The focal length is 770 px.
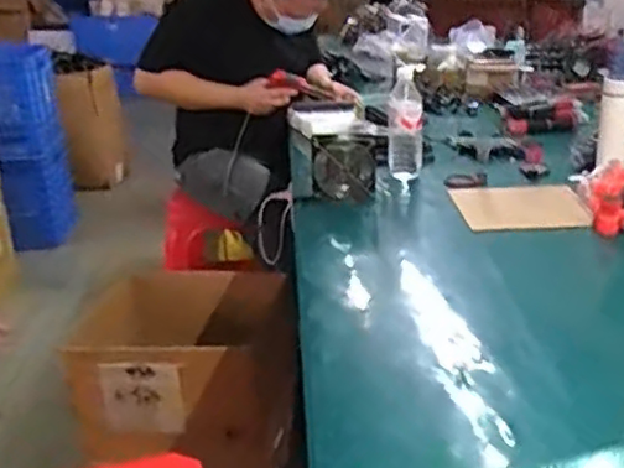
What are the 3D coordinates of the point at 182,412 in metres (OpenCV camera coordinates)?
(-0.250, 0.362, 1.615)

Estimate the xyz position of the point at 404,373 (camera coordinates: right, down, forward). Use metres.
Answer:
(0.110, 0.163, 0.894)

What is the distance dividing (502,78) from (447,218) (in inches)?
55.25

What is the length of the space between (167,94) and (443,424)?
164.5 cm

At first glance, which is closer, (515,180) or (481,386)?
(481,386)

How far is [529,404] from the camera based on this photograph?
86.3 cm

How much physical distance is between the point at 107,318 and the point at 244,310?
0.302 meters

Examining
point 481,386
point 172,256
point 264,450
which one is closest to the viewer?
point 481,386

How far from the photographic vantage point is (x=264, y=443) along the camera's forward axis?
1581 mm

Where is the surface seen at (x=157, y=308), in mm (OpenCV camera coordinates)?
(-342, 175, 1869)

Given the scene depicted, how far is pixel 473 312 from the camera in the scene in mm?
1055

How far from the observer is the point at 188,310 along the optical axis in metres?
1.886

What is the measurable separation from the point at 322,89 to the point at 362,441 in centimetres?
151.9

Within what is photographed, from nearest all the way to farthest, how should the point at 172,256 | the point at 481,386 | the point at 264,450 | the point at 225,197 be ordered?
the point at 481,386 < the point at 264,450 < the point at 225,197 < the point at 172,256

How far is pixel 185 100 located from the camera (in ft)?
7.523

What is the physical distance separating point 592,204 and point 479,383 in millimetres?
697

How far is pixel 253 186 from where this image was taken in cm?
221.4

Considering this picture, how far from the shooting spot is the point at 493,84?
2.767m

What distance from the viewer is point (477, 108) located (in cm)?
251.8

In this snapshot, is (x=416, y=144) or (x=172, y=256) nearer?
(x=416, y=144)

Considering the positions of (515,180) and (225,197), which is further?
(225,197)

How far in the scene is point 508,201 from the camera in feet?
5.137

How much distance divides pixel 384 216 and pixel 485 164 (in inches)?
14.28
